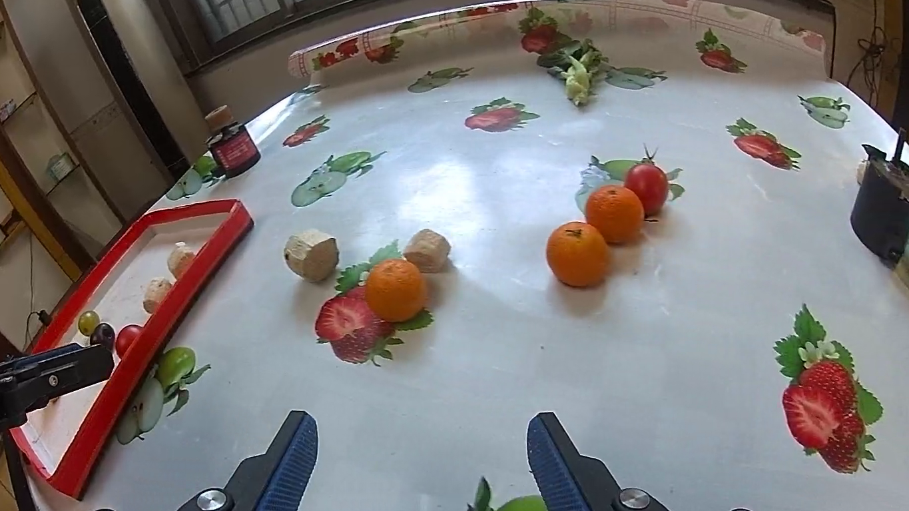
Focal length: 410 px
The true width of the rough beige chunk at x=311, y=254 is 37 mm.
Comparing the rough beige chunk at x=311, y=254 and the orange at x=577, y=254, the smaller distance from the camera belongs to the orange.
